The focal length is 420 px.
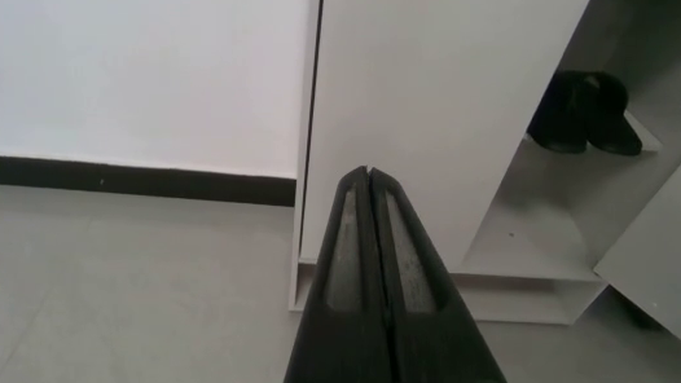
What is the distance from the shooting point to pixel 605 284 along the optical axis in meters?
0.69

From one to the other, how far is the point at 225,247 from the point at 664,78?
74.8 centimetres

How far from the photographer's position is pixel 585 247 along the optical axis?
2.394 feet

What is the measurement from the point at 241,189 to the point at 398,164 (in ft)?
1.40

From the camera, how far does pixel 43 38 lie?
2.180 feet

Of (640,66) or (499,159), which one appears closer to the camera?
(499,159)

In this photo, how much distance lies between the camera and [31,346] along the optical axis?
62.0 centimetres

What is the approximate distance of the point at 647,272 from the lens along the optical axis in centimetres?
61.7

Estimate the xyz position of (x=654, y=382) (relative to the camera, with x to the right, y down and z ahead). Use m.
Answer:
(0.552, 0.336, 0.733)

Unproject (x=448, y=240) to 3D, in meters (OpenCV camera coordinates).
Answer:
(0.155, 0.070, 0.607)

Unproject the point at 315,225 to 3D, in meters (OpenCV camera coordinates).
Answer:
(-0.035, 0.047, 0.572)

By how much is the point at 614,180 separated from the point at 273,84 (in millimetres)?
579

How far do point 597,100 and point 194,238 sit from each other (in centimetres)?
70.9

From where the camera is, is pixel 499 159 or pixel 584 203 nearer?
pixel 499 159

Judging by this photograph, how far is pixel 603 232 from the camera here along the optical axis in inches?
27.30

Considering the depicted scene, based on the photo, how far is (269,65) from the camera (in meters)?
0.71

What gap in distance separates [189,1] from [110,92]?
0.723 feet

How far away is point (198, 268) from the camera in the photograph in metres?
0.75

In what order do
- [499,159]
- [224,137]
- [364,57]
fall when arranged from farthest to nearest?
[224,137] > [499,159] > [364,57]

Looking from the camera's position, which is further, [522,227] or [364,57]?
[522,227]

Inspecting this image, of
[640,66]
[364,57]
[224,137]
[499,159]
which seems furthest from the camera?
[224,137]

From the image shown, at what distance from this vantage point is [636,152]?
0.56 meters

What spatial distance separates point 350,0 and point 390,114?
0.423ft
